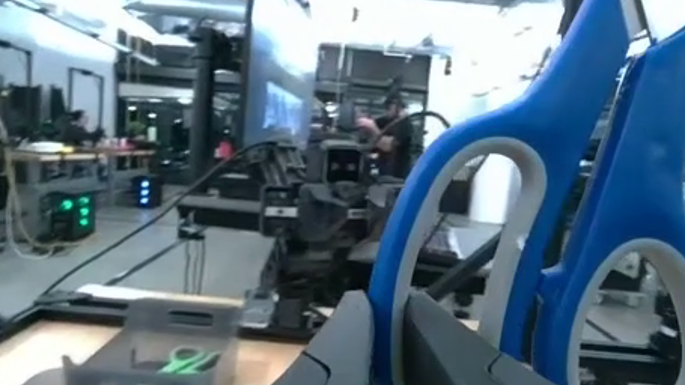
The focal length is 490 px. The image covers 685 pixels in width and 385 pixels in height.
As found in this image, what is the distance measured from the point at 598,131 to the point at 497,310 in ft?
0.144

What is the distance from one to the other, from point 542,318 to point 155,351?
1.894 feet

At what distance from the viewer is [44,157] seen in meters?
4.217

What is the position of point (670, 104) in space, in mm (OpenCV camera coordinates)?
(68, -18, 102)

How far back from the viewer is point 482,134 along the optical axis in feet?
0.324

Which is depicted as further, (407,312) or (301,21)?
(301,21)

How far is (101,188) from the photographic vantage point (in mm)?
5123

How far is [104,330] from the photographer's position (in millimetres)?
674

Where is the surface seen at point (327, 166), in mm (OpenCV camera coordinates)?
(-18, -30, 576)

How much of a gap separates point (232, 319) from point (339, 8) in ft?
15.571

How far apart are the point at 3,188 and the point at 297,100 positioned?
3.768 m

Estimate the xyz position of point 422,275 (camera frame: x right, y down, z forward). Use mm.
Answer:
(163, 172, 994)

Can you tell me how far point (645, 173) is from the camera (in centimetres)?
10.3

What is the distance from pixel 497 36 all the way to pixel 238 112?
14.864 feet

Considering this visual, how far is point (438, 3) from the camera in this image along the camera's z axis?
4926 mm

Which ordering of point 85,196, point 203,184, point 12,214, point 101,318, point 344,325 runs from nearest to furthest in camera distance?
point 344,325
point 101,318
point 203,184
point 12,214
point 85,196

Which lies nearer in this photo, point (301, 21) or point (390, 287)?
point (390, 287)

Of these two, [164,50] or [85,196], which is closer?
[85,196]

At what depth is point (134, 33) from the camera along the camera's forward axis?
514.9 cm

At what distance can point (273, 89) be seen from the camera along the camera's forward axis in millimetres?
1248

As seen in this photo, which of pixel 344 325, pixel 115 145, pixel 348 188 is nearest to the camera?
pixel 344 325

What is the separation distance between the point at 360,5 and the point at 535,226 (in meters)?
5.154

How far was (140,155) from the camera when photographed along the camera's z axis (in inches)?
206.22
